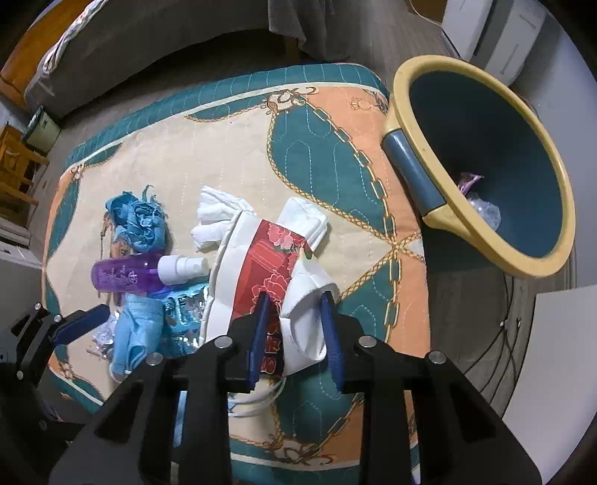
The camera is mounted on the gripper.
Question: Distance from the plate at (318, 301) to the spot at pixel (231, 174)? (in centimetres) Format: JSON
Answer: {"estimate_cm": null}

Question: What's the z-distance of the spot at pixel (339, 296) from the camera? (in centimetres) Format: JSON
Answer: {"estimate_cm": 13.8}

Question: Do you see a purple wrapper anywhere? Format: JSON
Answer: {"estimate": true}

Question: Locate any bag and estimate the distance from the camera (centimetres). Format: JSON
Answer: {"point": [261, 261], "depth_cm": 13.0}

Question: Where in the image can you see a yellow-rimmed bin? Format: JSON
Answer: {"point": [481, 157]}

